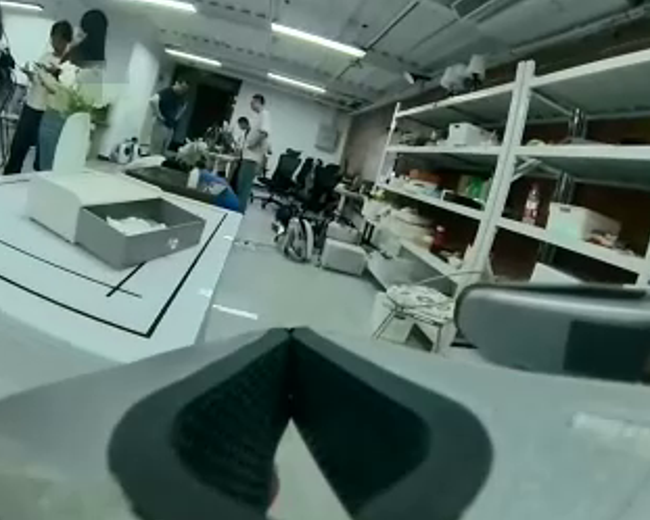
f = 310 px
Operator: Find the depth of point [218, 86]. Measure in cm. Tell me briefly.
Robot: The depth of point [218, 86] is 393 cm.
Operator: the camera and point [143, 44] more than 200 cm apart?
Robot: Yes.
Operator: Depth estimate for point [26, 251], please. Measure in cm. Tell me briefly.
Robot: The depth of point [26, 251] is 33 cm.
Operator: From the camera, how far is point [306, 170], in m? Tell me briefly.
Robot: Point [306, 170] has a depth from the camera of 4.15 m.
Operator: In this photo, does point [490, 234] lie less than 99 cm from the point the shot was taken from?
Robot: No.
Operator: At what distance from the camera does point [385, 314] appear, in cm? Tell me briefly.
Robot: Relative to the camera, point [385, 314] sits at a depth of 220 cm.
